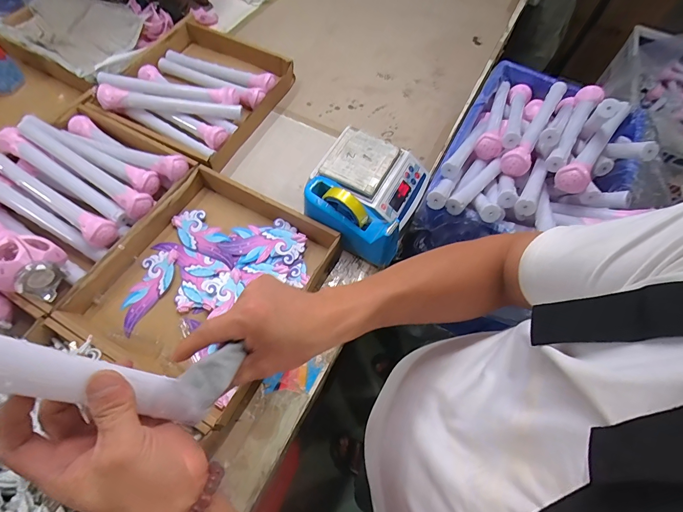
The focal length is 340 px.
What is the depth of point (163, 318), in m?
0.604
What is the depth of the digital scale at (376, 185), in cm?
73.5
